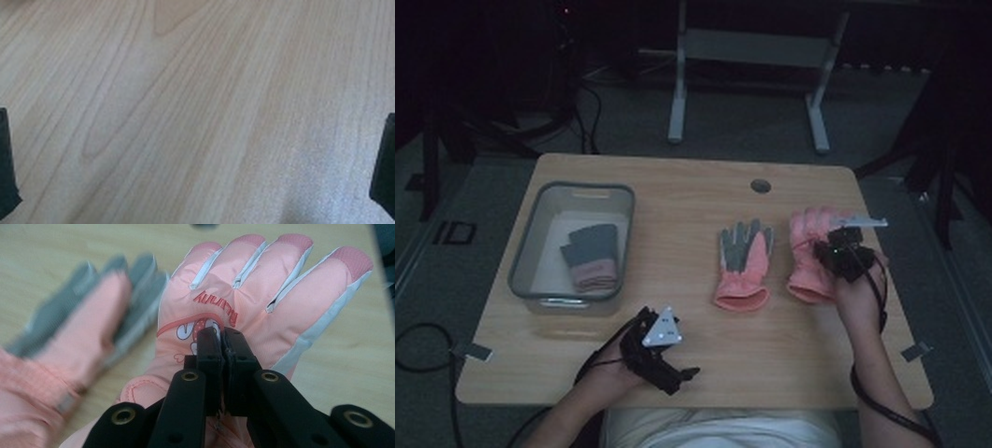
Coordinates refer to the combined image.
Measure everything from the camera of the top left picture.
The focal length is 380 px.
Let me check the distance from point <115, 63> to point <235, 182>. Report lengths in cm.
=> about 6.3cm
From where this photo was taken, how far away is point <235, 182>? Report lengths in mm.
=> about 118mm
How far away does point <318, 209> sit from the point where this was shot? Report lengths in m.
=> about 0.115m
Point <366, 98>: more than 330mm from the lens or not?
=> no
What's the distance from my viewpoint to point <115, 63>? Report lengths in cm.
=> about 14.0cm
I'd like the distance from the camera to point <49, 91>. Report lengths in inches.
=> about 5.2in
